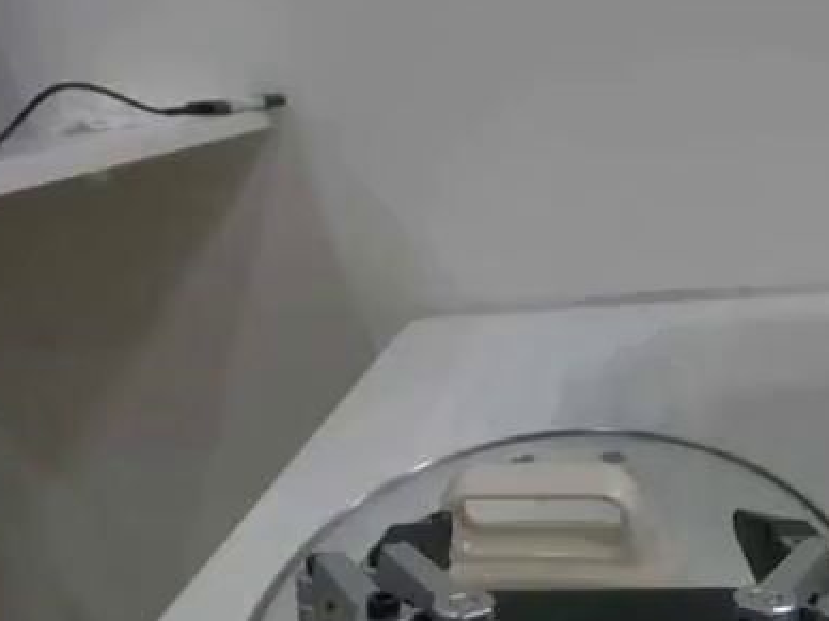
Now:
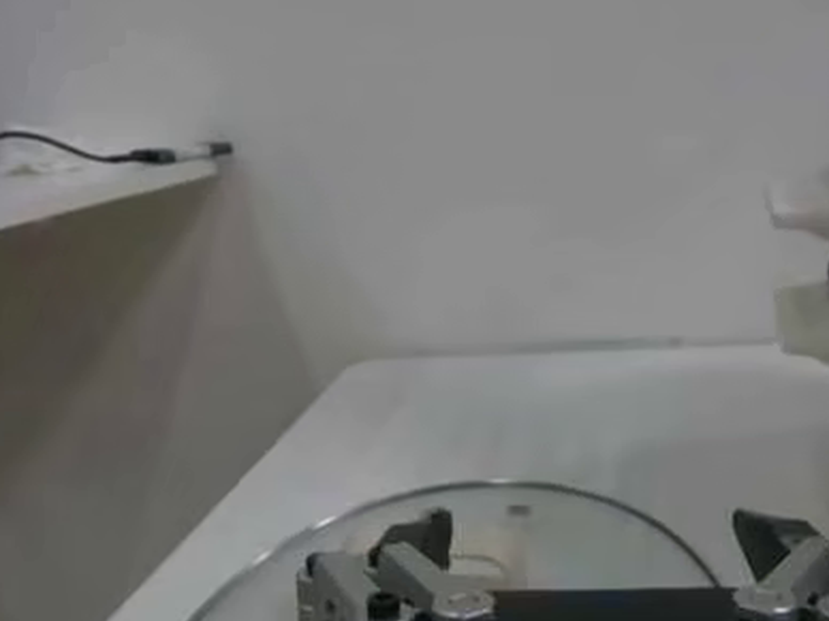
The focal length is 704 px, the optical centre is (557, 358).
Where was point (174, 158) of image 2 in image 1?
[228, 110]
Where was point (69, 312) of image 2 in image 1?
[125, 275]
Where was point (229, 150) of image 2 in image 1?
[282, 101]
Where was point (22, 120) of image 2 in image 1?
[72, 75]
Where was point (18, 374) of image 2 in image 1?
[77, 339]
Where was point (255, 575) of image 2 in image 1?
[341, 525]
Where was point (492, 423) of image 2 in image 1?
[565, 374]
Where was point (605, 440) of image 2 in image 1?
[686, 388]
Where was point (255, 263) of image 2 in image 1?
[310, 219]
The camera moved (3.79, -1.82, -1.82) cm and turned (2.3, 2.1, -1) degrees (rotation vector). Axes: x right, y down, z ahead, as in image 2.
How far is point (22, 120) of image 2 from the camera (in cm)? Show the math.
Match in image 1: (72, 75)
Lens distortion: too large to triangulate
Depth ≈ 66.6 cm
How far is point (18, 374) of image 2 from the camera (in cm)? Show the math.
Match in image 1: (77, 339)
Lens distortion: too large to triangulate
Depth ≈ 77.4 cm
